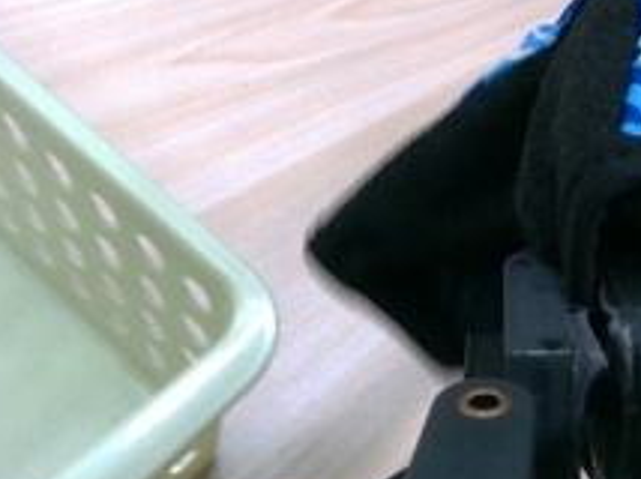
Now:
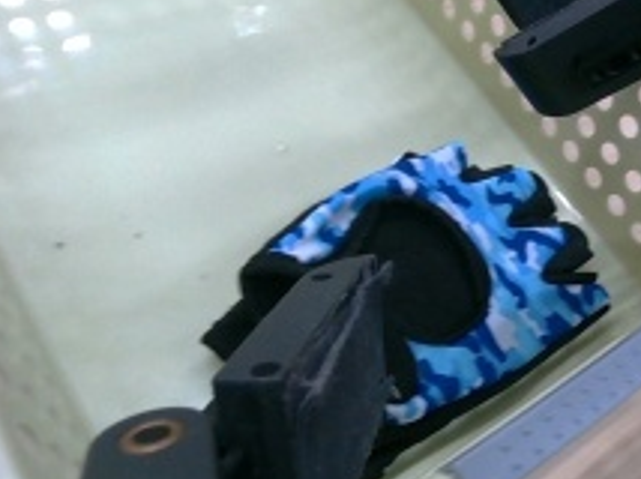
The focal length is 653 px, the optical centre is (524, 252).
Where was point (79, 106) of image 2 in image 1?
out of view
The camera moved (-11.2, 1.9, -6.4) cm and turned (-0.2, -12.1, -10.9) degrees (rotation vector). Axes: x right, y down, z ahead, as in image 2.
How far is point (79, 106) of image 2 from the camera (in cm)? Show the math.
Same point in image 1: out of view, so can't triangulate
Depth by eye ≈ 23.3 cm
